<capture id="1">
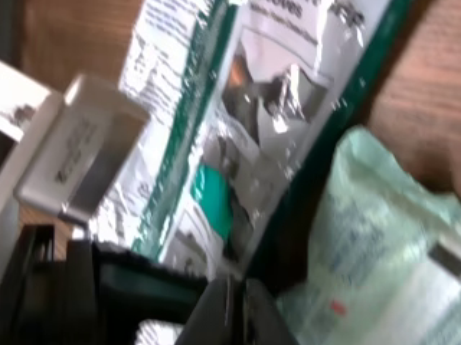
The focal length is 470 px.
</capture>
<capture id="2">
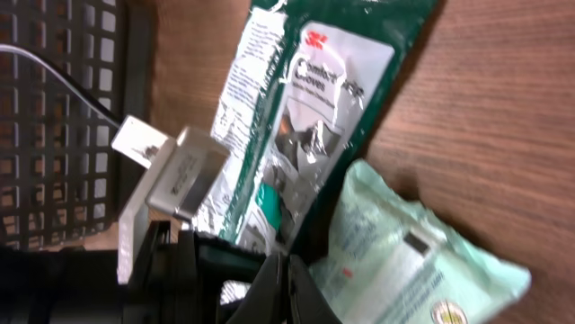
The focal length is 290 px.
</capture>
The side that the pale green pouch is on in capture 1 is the right.
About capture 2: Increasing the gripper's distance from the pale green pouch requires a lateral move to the left.
